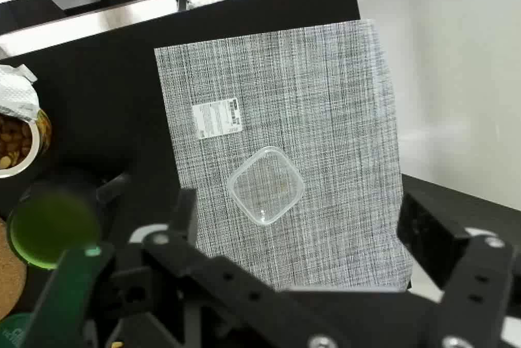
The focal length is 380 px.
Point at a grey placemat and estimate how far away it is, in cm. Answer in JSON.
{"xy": [331, 106], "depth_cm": 54.2}
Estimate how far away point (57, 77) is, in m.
0.45
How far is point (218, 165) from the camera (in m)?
0.52
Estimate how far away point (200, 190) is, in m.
0.52
